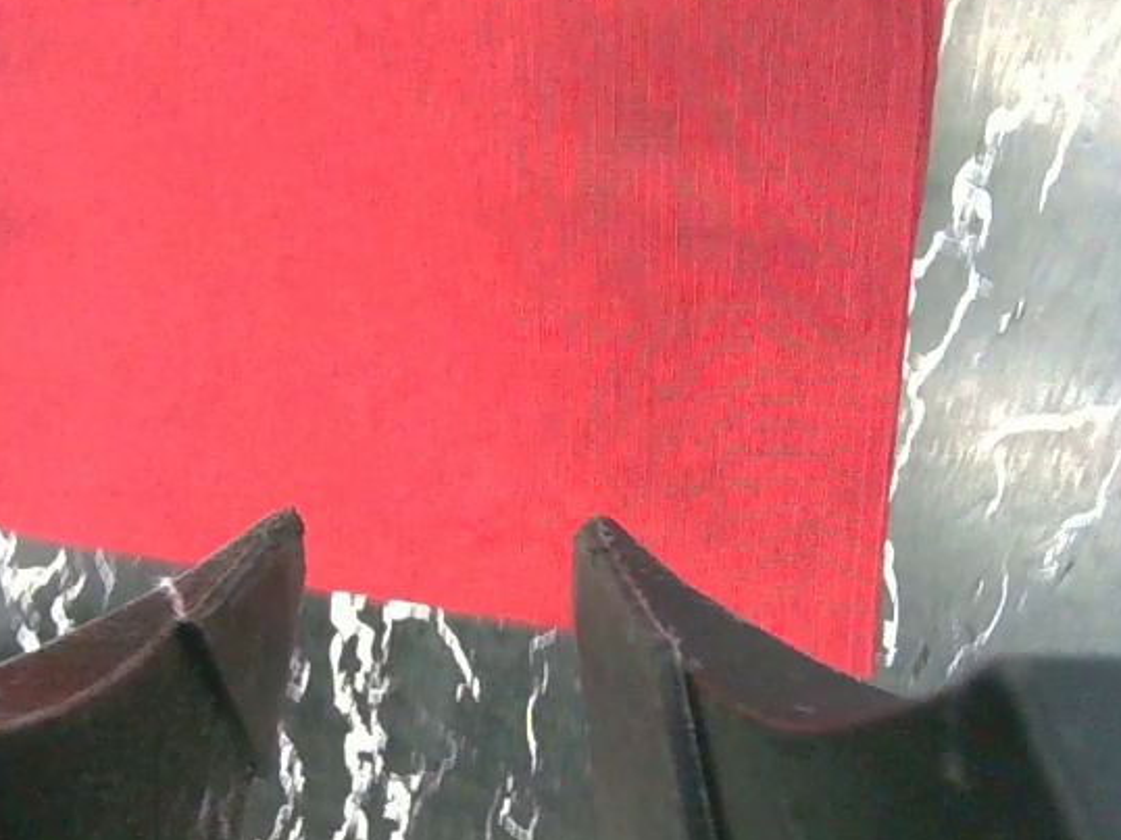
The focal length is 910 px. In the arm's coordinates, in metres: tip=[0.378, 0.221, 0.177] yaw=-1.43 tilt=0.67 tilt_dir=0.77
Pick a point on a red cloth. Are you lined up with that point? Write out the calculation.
Red cloth: at (376, 221)
Spot straight below the gripper: (659, 324)
Gap right in the image ≈ -0.100 m
Gap up in the image ≈ 0.027 m
Image right, in the arm's axes = (cos(yaw), sin(yaw)) = (cos(-1.43), sin(-1.43)) = (0.140, -0.990)
Image up, in the arm's axes = (-sin(yaw), cos(yaw)) = (0.990, 0.140)
Move = gap right × image right + gap up × image up = -0.100 × (0.140, -0.990) + 0.027 × (0.990, 0.140) = (0.013, 0.103) m
New position = tip + move = (0.378, 0.221) + (0.013, 0.103) = (0.391, 0.324) m
Length of the move = √(0.013² + 0.103²) = 0.104 m
Lined up (within 0.02 m)? 0.104 ≥ 0.02, so no
